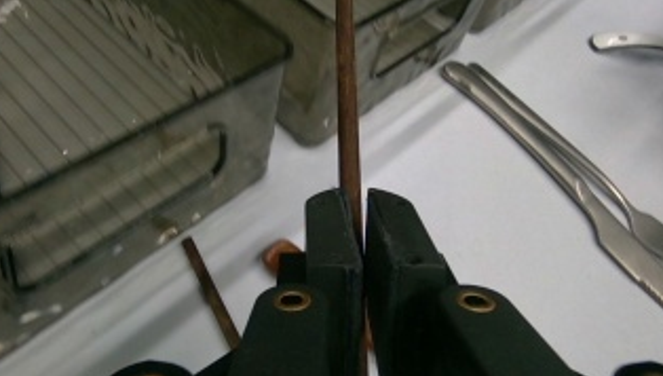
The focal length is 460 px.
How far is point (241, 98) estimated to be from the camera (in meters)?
0.16

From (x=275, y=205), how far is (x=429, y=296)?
0.15m

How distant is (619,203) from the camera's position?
10.44 inches

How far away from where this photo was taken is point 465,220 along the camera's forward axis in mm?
238

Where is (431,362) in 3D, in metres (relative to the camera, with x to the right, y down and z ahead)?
(0.017, 0.029, 0.077)

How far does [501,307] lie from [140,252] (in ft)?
0.50

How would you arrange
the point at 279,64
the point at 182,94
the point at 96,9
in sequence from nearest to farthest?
1. the point at 279,64
2. the point at 182,94
3. the point at 96,9

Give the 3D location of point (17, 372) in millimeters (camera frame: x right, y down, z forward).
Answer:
(-112, 66, 157)

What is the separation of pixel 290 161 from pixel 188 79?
68 mm

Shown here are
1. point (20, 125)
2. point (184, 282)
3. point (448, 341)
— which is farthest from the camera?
point (20, 125)

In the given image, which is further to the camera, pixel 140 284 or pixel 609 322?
pixel 609 322

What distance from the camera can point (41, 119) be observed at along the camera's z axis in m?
0.22

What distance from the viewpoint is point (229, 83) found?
0.15m

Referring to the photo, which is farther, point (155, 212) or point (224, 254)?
point (224, 254)

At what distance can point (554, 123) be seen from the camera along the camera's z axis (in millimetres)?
298

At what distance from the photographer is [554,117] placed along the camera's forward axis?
0.985 feet

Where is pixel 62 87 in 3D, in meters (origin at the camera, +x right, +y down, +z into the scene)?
(-0.137, -0.051, 0.229)

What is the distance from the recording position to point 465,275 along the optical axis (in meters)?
0.22

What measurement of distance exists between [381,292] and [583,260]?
0.652 ft

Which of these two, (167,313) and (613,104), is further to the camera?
(613,104)

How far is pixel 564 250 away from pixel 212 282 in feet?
0.59

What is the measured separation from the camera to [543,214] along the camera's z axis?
0.826 feet

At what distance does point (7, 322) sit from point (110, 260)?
0.04 meters
